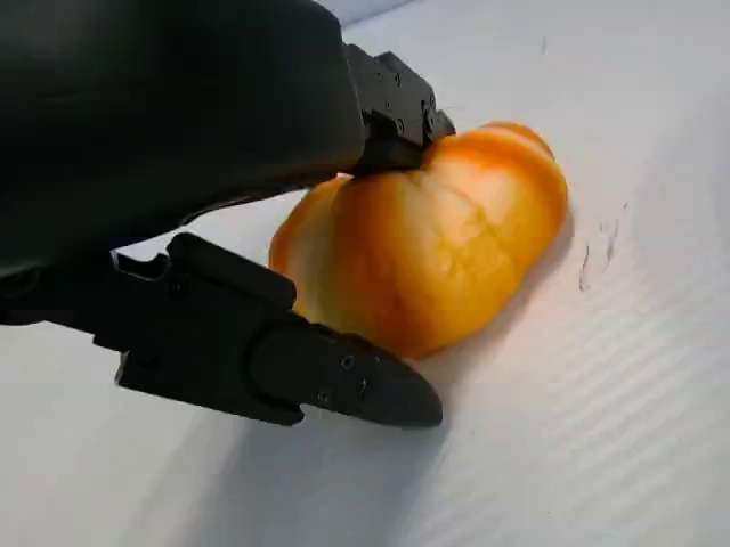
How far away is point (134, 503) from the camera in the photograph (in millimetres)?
160

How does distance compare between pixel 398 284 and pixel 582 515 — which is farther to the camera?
pixel 398 284

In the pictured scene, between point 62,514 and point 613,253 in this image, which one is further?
point 62,514

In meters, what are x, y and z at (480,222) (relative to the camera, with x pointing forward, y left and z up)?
(0.128, -0.031, 0.015)

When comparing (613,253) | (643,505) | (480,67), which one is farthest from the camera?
(480,67)

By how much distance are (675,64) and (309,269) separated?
0.177m

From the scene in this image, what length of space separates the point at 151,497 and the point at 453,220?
0.466 feet

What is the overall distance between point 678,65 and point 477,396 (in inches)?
6.61

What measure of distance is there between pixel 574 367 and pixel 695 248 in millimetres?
51

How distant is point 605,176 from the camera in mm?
162

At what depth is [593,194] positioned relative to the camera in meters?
0.158

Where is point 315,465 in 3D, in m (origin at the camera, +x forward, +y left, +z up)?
(0.136, 0.017, -0.058)

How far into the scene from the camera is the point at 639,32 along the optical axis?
0.702 feet

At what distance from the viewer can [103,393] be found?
0.214 meters

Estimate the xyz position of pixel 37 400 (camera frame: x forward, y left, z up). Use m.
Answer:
(0.237, 0.178, -0.067)

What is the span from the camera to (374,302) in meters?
0.130

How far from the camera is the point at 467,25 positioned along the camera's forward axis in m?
0.304

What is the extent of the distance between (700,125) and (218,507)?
0.689ft

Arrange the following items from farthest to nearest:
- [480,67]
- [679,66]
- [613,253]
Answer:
[480,67], [679,66], [613,253]

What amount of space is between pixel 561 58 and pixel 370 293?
0.181 m

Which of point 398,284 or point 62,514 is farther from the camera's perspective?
point 62,514

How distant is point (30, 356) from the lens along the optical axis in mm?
273

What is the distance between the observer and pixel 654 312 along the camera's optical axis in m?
0.120
